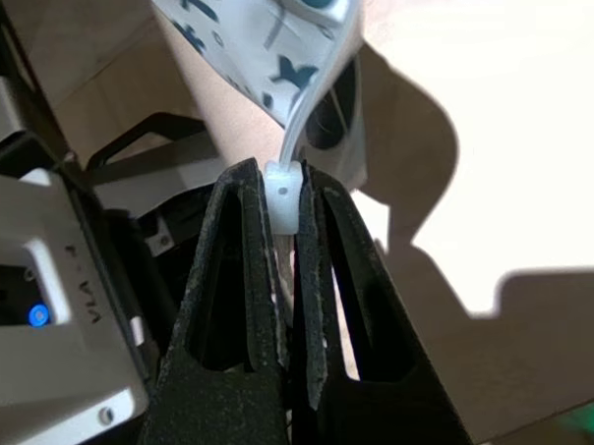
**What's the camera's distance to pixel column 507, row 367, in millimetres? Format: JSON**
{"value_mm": 195}

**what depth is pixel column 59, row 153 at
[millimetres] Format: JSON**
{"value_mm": 498}

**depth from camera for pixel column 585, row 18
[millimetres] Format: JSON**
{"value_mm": 206}

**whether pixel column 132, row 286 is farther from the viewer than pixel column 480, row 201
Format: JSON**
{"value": true}

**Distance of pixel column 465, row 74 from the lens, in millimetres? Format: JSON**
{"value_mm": 215}

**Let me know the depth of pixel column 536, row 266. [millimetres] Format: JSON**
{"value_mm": 197}

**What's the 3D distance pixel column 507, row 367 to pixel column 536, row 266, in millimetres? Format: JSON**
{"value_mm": 31}

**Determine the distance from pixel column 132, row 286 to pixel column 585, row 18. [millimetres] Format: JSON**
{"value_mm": 397}

